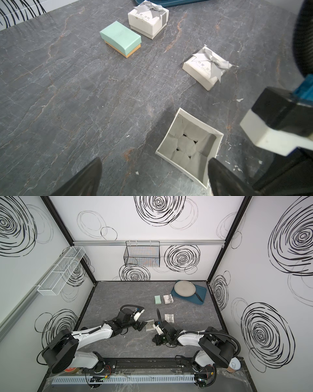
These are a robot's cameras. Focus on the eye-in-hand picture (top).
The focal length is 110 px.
L/R offset to the mint box near 120,38 from the tips?
[A] 3.0in right
[B] 3.0in left
B
How far past the fingertips, in the pointing direction, is the mint box near 120,38?
[A] 16.7in
[B] 8.1in
B
fingers -> the white bow box near 148,18: lateral, vertical, depth?
[A] 0.7in left, 5.1in down, 9.7in forward
[B] 0.7in left, 5.1in up, 9.7in forward
B
Vertical offset of the mint box near 120,38 w.r.t. gripper axis, end-effector frame.
[A] 3.5in up
[B] 3.5in down
A
